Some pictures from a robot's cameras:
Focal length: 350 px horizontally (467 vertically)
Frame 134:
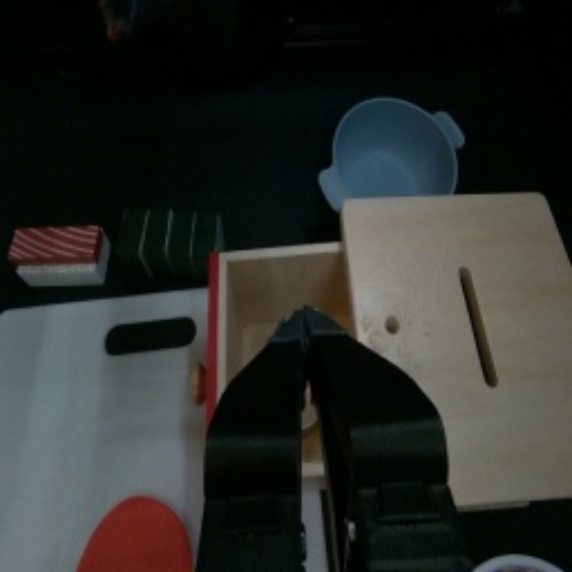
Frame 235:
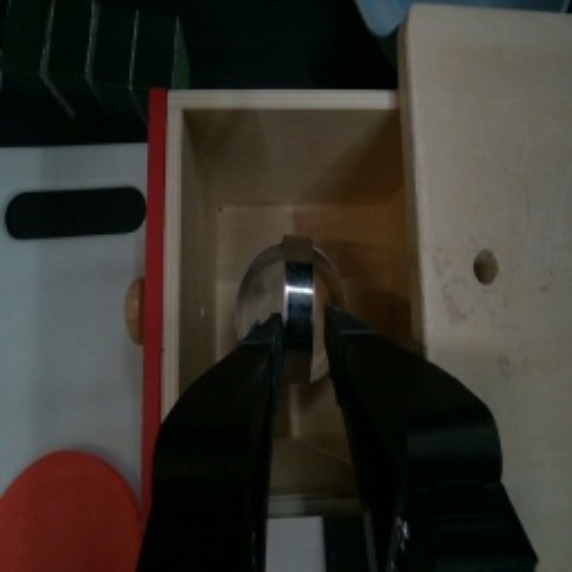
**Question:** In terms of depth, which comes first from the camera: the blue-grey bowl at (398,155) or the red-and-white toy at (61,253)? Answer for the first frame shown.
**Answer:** It looks like the red-and-white toy is nearer.

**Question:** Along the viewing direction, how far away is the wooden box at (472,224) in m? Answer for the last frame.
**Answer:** The wooden box at (472,224) sits about 0.121 m away.

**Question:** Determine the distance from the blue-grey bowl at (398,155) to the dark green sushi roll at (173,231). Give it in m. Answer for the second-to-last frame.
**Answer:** approx 0.273 m

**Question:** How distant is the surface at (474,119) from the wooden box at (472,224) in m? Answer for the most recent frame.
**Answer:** 0.030 m or so.

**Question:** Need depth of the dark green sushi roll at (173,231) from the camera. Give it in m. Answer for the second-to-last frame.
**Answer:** 0.322 m.

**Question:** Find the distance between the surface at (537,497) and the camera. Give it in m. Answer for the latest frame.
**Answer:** Depth: 0.110 m.

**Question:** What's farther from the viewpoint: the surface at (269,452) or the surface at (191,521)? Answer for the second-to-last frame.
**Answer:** The surface at (191,521), by depth.

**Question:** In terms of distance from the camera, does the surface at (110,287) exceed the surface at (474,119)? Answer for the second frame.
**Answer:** yes

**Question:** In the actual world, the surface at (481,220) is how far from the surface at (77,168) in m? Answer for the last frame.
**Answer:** About 0.224 m apart.

